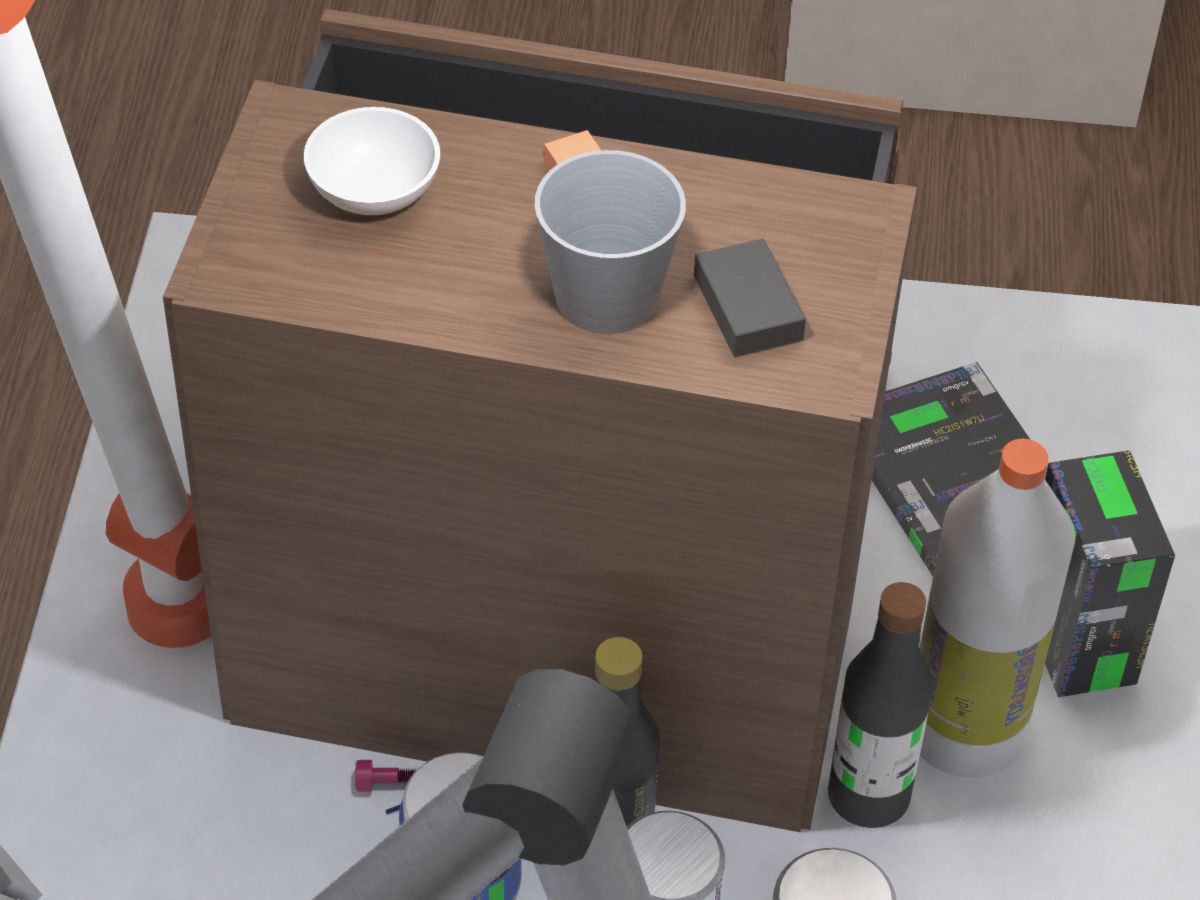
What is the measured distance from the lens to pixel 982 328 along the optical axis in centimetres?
229.6

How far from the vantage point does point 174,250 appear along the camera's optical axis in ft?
7.652

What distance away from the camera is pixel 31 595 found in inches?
113.34

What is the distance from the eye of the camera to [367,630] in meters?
1.903

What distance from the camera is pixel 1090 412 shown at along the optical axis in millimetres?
2241

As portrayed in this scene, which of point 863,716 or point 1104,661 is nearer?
point 863,716

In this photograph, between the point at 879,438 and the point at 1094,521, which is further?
the point at 879,438

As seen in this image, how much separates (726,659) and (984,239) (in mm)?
1491

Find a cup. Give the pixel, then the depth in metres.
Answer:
(609, 222), 1.692 metres

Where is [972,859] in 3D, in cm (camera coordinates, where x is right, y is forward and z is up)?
(26.3, 197.1, -28.9)

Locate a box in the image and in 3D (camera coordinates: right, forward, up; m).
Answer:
[749, 297], at (0.089, 1.669, 0.091)

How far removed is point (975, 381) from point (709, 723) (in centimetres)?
47.4

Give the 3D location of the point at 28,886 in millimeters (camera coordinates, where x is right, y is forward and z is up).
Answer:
(-327, 1596, -250)

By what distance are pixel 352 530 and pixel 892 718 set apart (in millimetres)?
386

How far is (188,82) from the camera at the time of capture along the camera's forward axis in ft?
11.076

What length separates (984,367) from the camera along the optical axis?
226.9 centimetres

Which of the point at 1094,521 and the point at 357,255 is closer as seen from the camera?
the point at 357,255

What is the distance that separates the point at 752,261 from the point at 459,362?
188 millimetres

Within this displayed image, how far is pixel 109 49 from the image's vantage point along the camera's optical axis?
3.410 m
